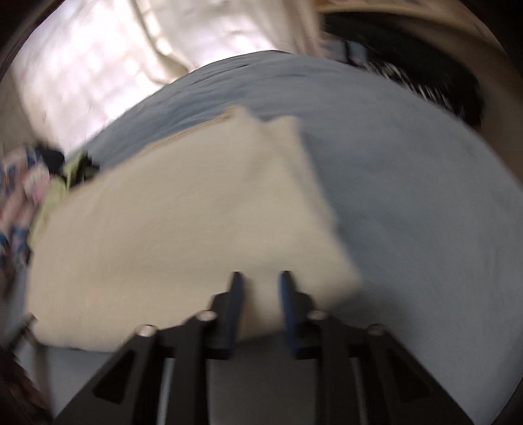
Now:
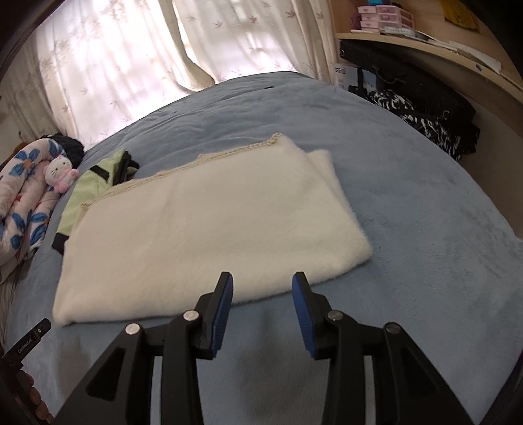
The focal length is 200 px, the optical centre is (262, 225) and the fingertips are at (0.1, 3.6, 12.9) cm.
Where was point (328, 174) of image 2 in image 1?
[290, 145]
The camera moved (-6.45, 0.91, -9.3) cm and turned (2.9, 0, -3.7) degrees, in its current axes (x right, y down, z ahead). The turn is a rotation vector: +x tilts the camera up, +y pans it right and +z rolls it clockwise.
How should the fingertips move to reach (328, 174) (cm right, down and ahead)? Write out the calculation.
Match in image 1: (290, 145)
Lens distortion: small
Without the rotation = (290, 145) rotated by (-2.9, 0, 3.7) degrees = (294, 158)
Parallax in x = 294 - 328 = -34 px
Pixels from centre = 294 - 262 = 32 px
Depth = (focal length * move right - pixels from centre * move ahead) / parallax = (200 * (-6.45) - 32 * (-9.3)) / (-34) = (-1290 - (-297.6)) / (-34) = -992.4 / (-34) = 29.2 cm
Right of the camera ~ 10.2 cm
Down from the camera ~ -7.9 cm
Offset = (right, down, depth) - fingertips = (10.2, -7.9, 29.2) - (0.1, 3.6, 12.9) = (10.1, -11.5, 16.3) cm
Would the fingertips close on that exact spot? no
